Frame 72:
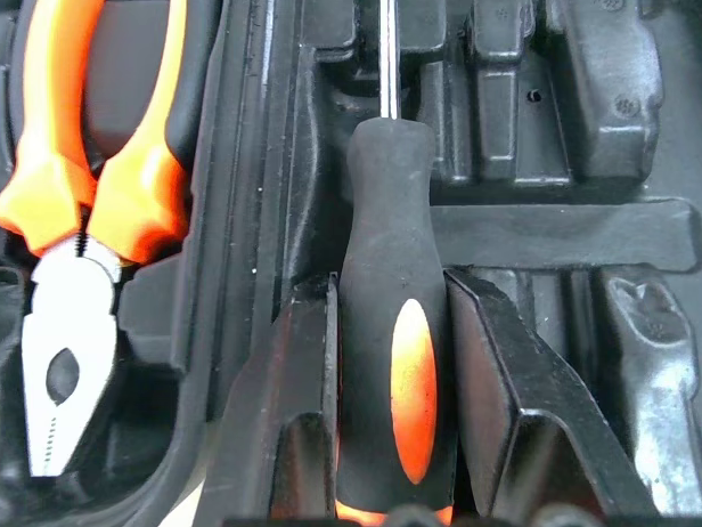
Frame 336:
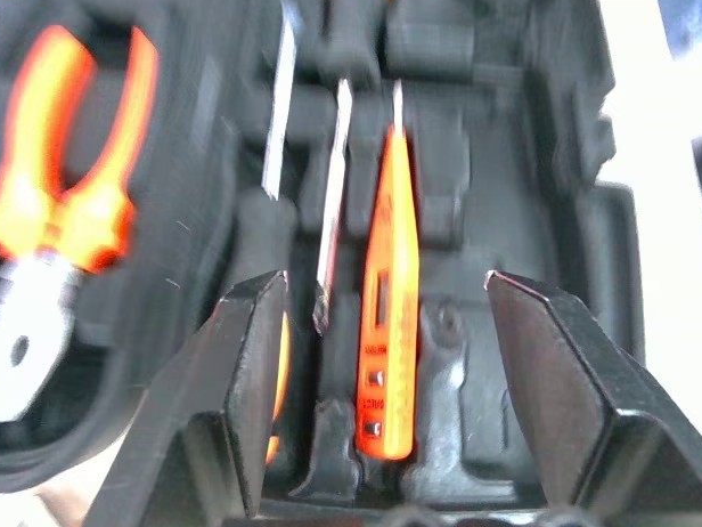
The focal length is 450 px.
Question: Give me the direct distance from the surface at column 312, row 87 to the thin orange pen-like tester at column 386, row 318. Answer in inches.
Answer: 3.5 in.

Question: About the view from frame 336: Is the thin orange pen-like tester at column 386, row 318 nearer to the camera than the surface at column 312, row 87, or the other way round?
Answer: The thin orange pen-like tester at column 386, row 318.

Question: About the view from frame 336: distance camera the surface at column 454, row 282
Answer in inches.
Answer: 6.0 in.

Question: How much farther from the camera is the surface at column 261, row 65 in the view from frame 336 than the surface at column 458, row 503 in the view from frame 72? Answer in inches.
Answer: 3.4 in.

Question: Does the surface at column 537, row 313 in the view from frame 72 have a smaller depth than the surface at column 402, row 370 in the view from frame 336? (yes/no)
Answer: Yes.

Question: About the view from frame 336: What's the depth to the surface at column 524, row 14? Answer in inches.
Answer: 7.0 in.

